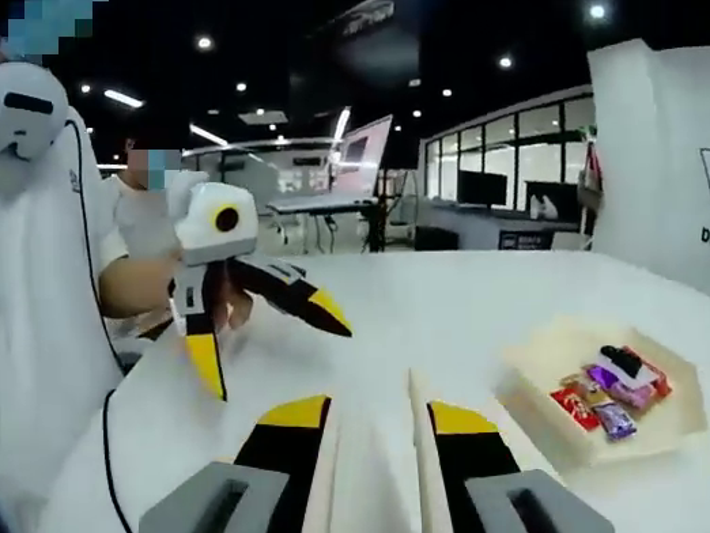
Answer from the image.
**Question:** How far would I have to move to get from the surface at (283, 305) to the surface at (479, 152) in a straight line? Roughly is fine.
**Answer:** Roughly 575 cm.

**Question:** Depth ordering question: the surface at (479, 152) in front of the surface at (354, 86) relative to the camera?
**Answer:** nope

**Question:** How far off is the surface at (283, 305) from whoever took this picture? Roughly is fine.
**Answer:** Roughly 26 cm from the viewpoint.

**Question:** What's the distance to the surface at (331, 63) from the camera position? Roughly is fine.
**Answer:** About 76 cm from the camera.

**Question:** Depth estimate for the surface at (295, 394), please. Roughly is fine.
**Answer:** Somewhere near 22 cm.

**Question:** I'd like the distance from the camera to the surface at (351, 412). Roughly is fine.
**Answer:** Estimated at 20 cm.

**Question:** Please tell me the depth of the surface at (143, 399) as seen from the camera. Roughly is fine.
**Answer:** It's 18 cm away.

